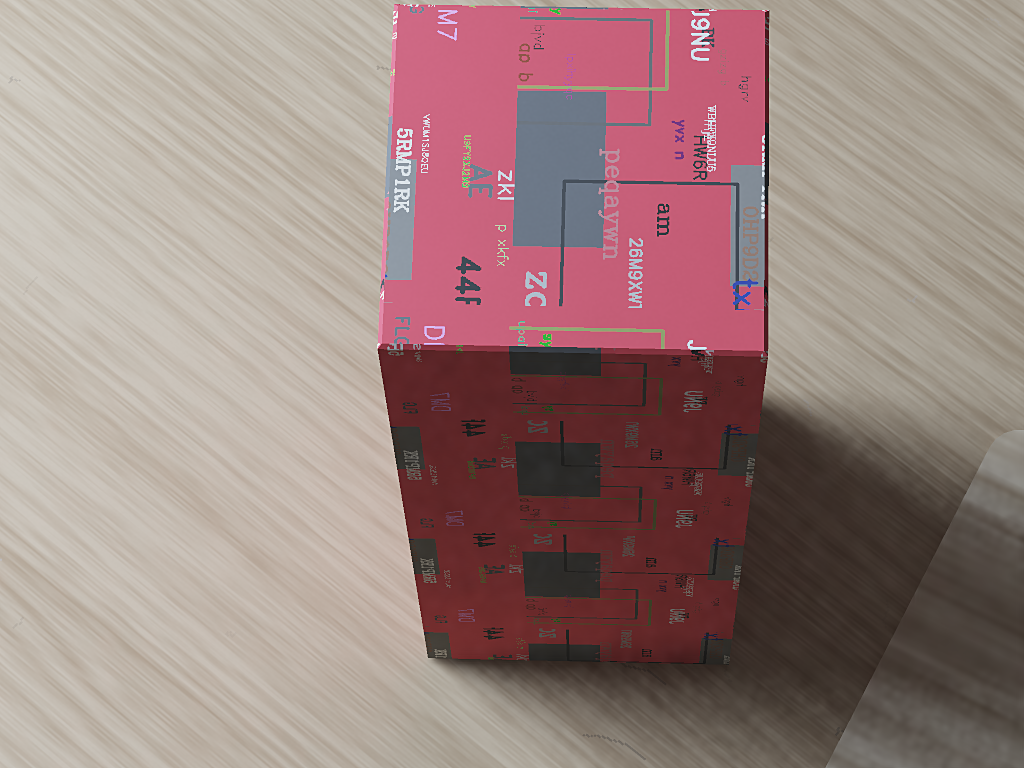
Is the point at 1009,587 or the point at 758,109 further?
the point at 1009,587

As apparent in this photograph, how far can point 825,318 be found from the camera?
2.694 ft

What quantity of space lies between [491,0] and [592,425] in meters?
0.237

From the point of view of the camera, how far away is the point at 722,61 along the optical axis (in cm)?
62.8

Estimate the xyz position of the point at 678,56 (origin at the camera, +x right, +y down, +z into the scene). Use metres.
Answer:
(0.031, -0.061, 0.628)

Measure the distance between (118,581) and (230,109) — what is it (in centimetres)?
12.6

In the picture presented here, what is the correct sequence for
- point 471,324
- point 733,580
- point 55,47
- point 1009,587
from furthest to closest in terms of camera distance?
point 55,47, point 1009,587, point 733,580, point 471,324

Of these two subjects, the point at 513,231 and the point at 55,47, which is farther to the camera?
the point at 55,47

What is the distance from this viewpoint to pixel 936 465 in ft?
2.646

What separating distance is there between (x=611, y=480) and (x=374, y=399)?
155 mm

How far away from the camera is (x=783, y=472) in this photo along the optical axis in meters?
0.807

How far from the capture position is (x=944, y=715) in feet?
2.570

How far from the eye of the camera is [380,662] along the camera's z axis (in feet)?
2.599

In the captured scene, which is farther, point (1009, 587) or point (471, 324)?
point (1009, 587)

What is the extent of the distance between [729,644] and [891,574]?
0.048 meters

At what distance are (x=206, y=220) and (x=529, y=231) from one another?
232 millimetres

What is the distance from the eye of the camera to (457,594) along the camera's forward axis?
0.745m

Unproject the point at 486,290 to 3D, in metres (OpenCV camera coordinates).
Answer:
(-0.005, -0.017, 0.612)

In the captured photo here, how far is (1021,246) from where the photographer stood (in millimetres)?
827

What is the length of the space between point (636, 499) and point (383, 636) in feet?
0.428

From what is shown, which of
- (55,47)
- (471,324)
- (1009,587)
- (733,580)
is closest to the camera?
(471,324)

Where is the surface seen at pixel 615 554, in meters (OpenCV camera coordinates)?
(0.022, 0.036, 0.715)

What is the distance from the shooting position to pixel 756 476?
807 millimetres
